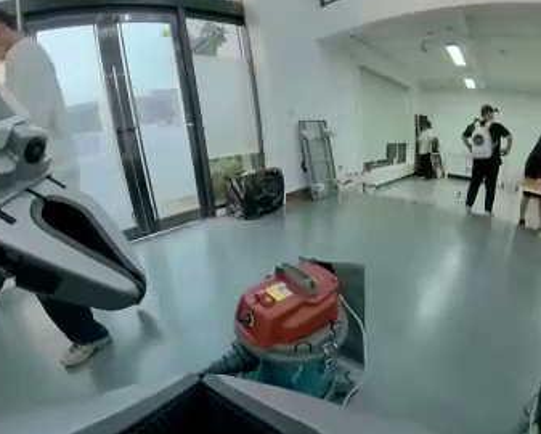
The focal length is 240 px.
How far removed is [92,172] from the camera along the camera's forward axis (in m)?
2.024

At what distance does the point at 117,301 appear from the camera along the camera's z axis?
116 millimetres

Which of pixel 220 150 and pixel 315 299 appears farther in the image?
pixel 220 150

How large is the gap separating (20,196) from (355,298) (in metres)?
0.834

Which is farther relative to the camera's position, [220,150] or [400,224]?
[220,150]

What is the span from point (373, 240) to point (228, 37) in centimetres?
301.7

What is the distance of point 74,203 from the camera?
142mm

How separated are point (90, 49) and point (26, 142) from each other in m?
2.850

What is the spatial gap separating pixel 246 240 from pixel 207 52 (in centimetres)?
239.8

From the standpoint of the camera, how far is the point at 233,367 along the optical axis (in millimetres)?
568

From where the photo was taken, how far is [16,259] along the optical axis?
0.263 ft

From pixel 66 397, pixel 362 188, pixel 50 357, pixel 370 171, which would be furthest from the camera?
pixel 370 171

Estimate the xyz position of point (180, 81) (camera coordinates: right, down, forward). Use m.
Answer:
(-0.941, -1.604, 2.555)

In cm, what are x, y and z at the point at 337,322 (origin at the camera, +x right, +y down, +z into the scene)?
(18.9, 27.0, 61.8)

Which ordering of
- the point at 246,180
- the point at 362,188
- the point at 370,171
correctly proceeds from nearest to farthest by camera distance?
the point at 246,180, the point at 362,188, the point at 370,171

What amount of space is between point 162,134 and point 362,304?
2.573 meters

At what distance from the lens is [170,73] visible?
2466 millimetres

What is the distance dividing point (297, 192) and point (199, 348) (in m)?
3.059

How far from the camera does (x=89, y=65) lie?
6.002 feet

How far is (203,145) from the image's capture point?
2821 millimetres

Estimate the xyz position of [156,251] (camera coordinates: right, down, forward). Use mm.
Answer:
(-1072, 311, 2109)

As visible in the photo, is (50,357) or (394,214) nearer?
(50,357)

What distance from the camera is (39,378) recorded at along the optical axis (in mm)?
637
